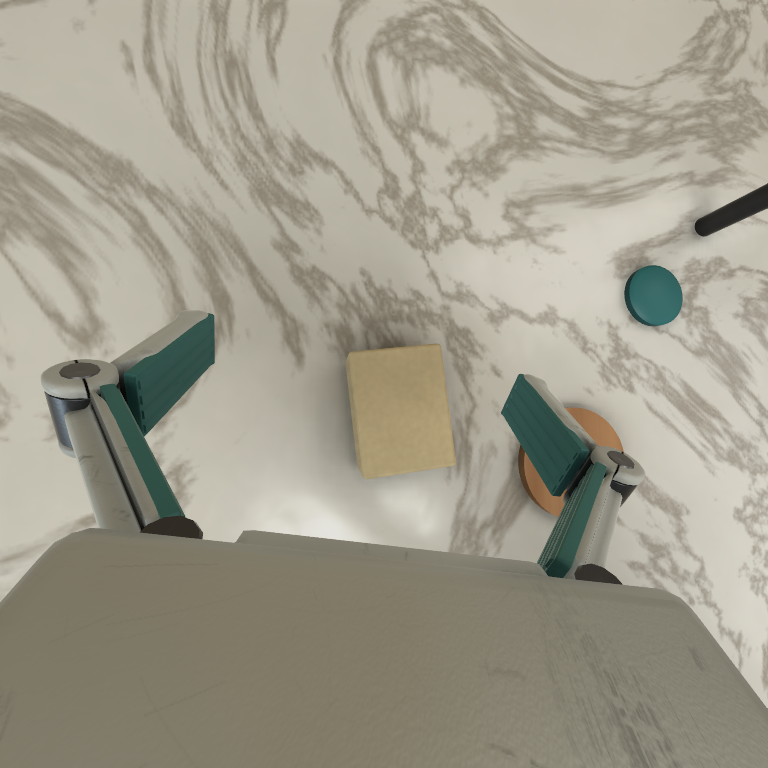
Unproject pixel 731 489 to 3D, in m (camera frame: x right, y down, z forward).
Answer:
(0.346, 0.105, 0.352)

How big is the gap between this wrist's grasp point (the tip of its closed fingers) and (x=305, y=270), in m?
0.169

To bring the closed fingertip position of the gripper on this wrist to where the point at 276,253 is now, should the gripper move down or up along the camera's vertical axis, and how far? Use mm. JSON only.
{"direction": "up", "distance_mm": 102}

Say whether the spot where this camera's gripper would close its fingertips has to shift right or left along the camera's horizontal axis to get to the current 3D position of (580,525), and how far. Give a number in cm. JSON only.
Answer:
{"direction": "right", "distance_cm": 5.8}

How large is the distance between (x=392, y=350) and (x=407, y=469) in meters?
0.086

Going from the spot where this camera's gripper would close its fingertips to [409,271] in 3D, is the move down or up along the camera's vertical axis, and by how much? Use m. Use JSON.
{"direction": "up", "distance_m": 0.092}

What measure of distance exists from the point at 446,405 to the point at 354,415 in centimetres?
6.8

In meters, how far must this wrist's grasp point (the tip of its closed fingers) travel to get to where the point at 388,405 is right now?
0.086

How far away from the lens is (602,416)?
336 mm

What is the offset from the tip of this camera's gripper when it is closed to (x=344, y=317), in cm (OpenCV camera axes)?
(-2.8, -4.9, 13.3)

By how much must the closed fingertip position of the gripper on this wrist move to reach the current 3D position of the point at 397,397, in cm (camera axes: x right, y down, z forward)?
(1.6, 1.8, 8.4)

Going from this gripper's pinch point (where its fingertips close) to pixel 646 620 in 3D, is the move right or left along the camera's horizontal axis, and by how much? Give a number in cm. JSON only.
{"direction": "right", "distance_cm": 4.6}

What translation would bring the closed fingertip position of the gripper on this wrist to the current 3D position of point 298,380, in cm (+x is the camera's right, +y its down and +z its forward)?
(-6.5, 0.5, 12.3)

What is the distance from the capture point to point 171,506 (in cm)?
7.1

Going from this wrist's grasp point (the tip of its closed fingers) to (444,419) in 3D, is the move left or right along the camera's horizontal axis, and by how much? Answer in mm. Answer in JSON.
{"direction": "right", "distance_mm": 51}

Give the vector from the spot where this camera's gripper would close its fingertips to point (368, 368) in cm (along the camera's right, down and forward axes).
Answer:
(-0.5, -0.3, 8.2)

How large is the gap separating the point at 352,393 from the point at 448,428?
7.5cm

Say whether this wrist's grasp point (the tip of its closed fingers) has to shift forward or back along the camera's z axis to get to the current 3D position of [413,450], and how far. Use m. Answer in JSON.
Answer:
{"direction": "forward", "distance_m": 0.083}

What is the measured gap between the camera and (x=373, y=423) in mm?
252

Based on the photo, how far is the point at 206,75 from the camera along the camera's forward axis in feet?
0.988
